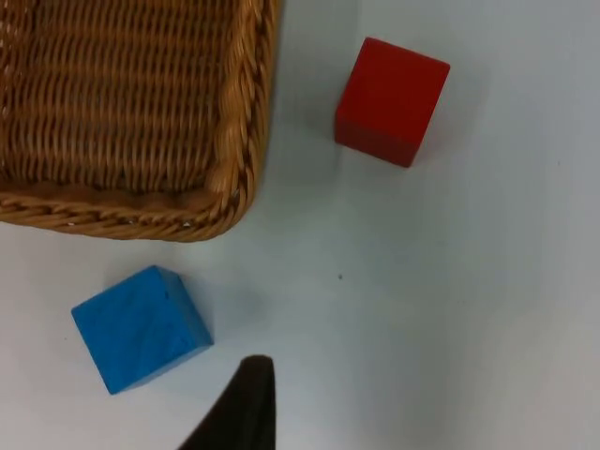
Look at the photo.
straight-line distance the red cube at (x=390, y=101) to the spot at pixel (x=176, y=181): 13.3 cm
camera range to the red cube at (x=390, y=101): 30.6 cm
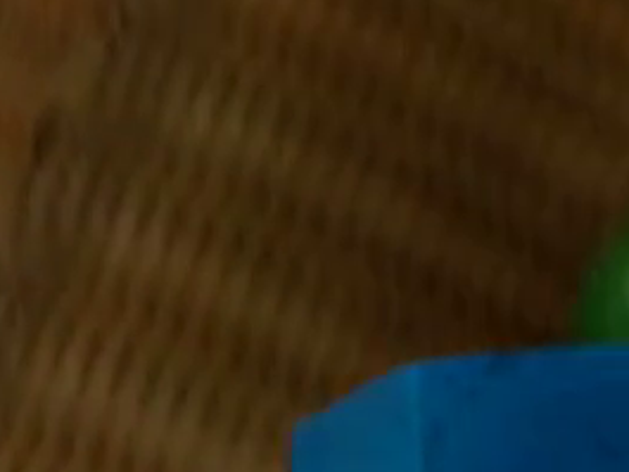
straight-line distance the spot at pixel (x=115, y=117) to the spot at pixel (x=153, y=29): 1.7 cm
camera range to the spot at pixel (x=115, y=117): 24.9 cm
